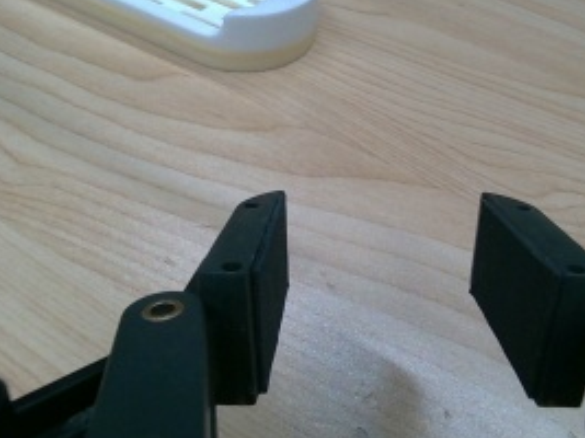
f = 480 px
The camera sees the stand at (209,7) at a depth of 8.0 in.
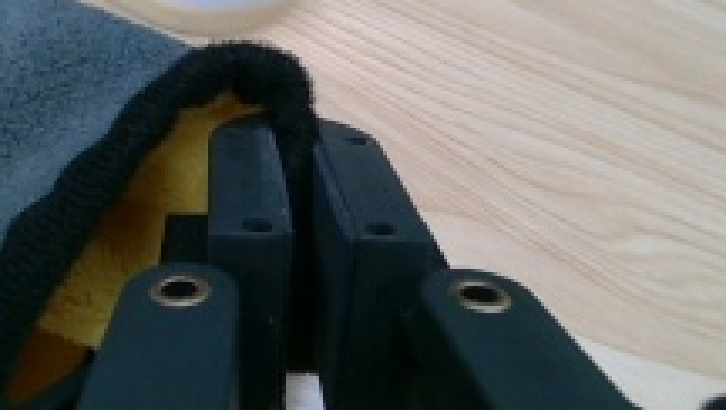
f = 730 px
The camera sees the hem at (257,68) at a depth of 3.5 in.
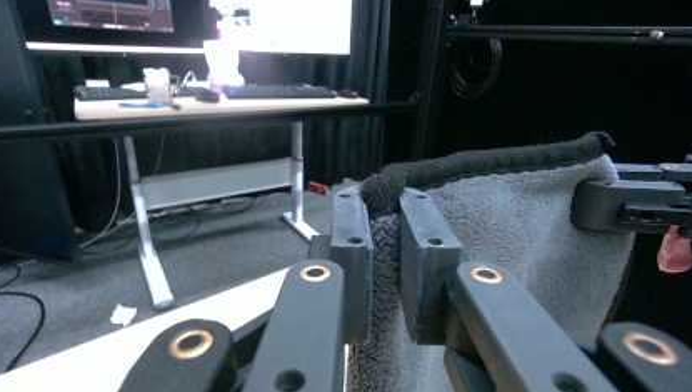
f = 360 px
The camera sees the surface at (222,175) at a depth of 66.5 in.
